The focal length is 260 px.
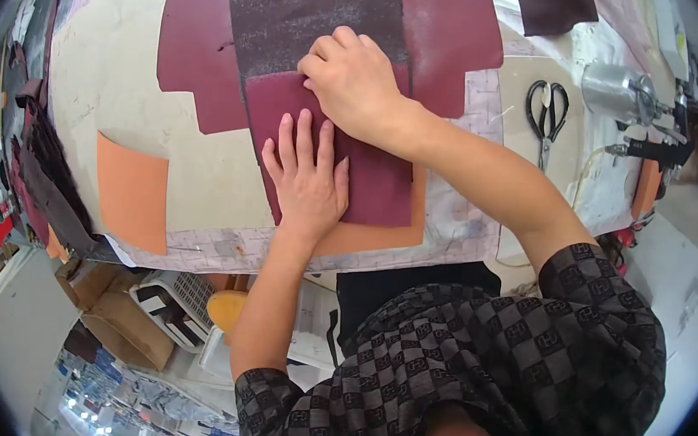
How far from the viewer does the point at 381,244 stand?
440 mm

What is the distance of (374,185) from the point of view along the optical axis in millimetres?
376

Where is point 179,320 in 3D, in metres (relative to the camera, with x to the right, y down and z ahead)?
(-1.096, 0.684, 1.324)

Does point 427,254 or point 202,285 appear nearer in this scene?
point 427,254

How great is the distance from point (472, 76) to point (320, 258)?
1.282 ft

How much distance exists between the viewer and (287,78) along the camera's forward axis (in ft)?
0.97

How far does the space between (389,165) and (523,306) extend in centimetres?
25.7

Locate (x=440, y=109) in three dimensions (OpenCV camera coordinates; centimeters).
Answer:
(12.9, -15.1, 32.5)

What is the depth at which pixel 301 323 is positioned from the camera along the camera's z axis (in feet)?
3.89

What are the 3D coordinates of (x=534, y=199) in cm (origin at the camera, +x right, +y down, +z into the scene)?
(19.8, -1.6, 22.4)

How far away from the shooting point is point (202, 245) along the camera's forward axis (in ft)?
1.47

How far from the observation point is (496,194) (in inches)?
9.43

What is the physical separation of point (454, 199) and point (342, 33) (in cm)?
30.4

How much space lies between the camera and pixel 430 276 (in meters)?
0.52

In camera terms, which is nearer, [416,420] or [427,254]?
[416,420]

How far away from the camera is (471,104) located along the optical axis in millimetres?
323

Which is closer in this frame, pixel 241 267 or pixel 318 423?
pixel 318 423

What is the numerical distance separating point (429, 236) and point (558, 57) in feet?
1.35

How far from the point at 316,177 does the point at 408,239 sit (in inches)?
7.72

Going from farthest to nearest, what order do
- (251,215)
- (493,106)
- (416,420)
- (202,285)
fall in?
(202,285) > (251,215) > (493,106) > (416,420)

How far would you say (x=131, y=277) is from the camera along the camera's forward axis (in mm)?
1249

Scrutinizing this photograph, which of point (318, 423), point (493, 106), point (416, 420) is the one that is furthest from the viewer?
point (493, 106)

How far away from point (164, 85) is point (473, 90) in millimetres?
471
